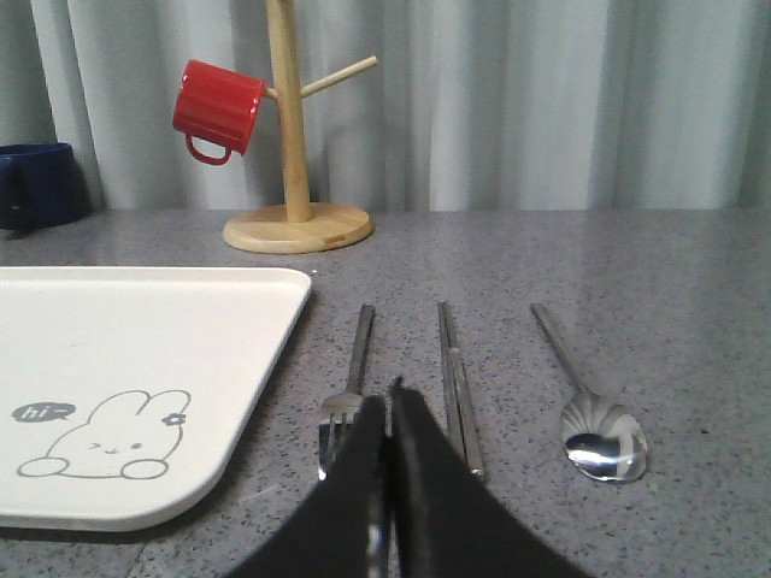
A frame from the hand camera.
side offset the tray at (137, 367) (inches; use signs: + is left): 5.7
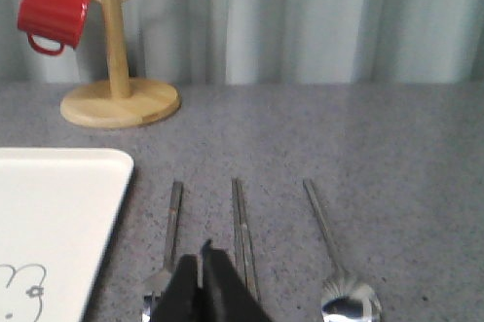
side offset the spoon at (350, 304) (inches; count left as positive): -3.7
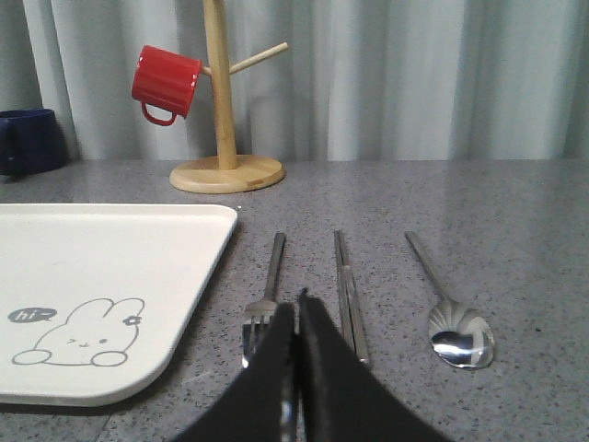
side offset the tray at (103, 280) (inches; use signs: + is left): 5.8
